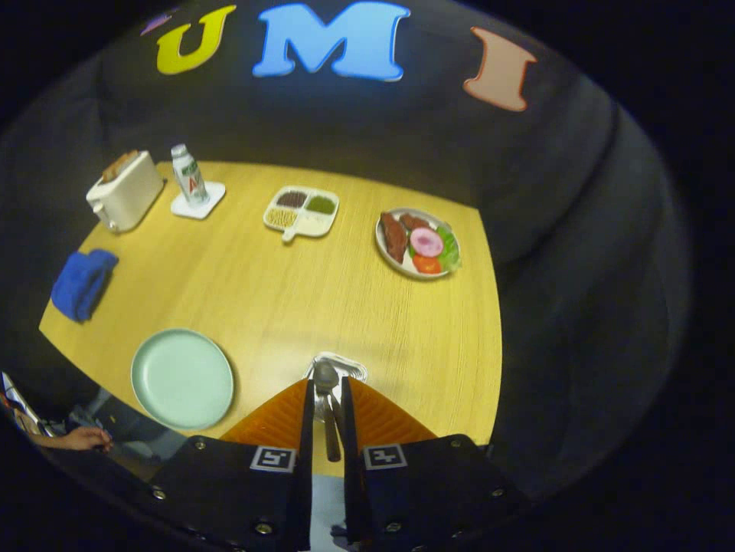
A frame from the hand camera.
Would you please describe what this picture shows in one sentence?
A robot gripper reaches over a light wooden table holding a toaster, a bottle, a blue cloth, a pale green plate, a divided dish and a plate of food, with large colourful letters on the dark backdrop behind it.

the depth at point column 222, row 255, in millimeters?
about 444 mm

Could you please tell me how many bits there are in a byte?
There are eight bits in a byte.

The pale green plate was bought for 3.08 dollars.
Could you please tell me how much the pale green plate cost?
The pale green plate cost 3.08 dollars.

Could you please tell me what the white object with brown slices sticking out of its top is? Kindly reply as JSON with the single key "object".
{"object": "toaster"}

